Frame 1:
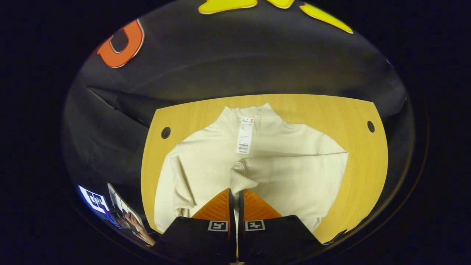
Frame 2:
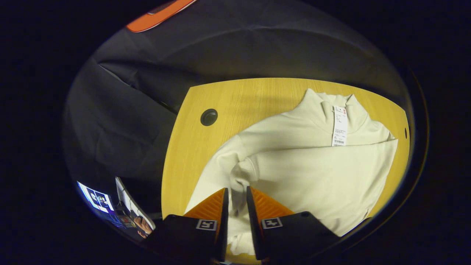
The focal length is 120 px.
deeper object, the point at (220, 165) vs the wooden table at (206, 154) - The wooden table at (206, 154)
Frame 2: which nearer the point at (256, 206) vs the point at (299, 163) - The point at (256, 206)
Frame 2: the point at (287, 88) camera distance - 28.4 centimeters
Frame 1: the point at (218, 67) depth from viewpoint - 29.1 centimeters
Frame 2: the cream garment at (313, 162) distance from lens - 19.9 centimeters
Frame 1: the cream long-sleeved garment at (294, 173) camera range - 26.7 centimeters
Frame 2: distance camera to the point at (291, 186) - 19.8 centimeters
